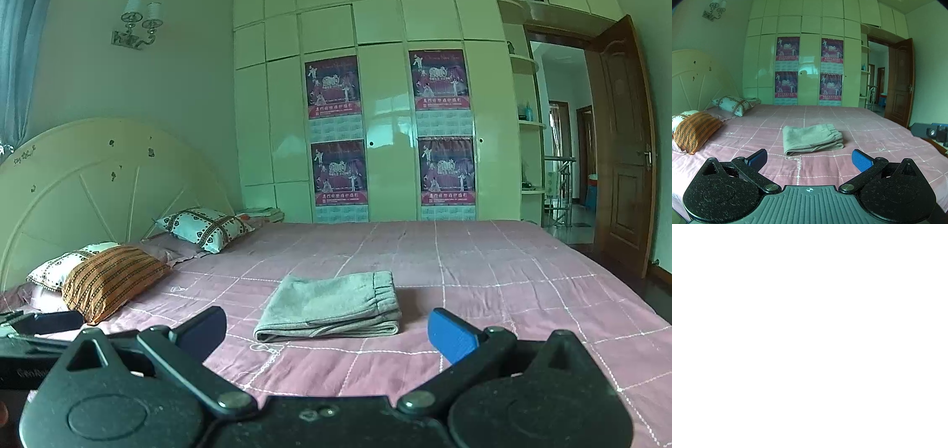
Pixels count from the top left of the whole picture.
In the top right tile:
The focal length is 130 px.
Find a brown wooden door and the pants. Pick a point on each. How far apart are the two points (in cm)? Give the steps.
Brown wooden door: pixel (899, 83), depth ≈ 225.9 cm
Pants: pixel (812, 138), depth ≈ 65.1 cm
Offset across the image ≈ 219.5 cm
Depth offset = 225.9 - 65.1 = 160.8 cm
Straight-line distance = √(offset across the image² + depth offset²) = √(219.5² + 160.8²) = 272.1 cm
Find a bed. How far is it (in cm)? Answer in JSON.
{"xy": [861, 124], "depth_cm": 96.1}
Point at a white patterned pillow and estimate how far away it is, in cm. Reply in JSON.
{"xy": [732, 105], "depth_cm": 103.8}
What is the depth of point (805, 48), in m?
1.894
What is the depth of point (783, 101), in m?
2.141
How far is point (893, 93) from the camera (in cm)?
253.9
